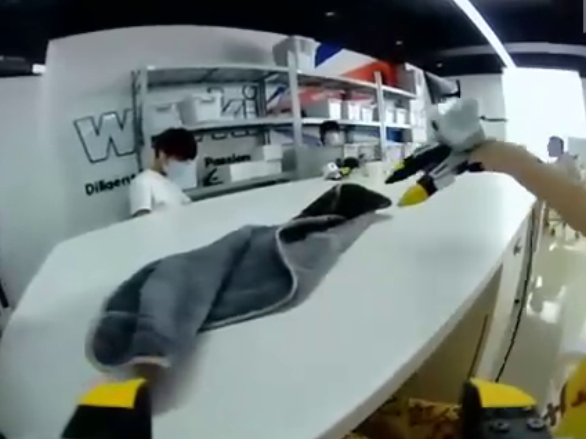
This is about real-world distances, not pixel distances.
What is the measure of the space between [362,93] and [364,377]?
545.2 centimetres

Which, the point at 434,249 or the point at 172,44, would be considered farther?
the point at 172,44

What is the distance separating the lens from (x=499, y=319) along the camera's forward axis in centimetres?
56.0

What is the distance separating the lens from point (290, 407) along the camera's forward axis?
17.8 cm

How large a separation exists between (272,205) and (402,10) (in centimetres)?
470.4

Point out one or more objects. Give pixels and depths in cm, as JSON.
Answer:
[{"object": "white table", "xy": [342, 336], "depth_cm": 25.7}, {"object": "grey towel", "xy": [231, 280], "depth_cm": 38.6}]

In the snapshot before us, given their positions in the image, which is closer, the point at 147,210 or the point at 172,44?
the point at 147,210

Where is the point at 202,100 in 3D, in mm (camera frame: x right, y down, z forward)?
(-879, -1157, 2545)

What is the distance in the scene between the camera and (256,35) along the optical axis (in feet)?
12.511

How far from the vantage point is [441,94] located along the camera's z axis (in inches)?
83.15

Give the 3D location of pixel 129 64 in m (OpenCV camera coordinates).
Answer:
(-1.956, -1.878, 2.683)

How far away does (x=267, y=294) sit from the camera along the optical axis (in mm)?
340

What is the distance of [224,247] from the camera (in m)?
0.470

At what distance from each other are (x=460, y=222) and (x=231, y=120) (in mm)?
2644

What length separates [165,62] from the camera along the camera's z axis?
9.860ft

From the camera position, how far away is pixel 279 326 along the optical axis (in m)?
0.286

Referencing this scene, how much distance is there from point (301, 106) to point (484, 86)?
4.144 m

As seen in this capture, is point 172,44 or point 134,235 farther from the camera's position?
point 172,44
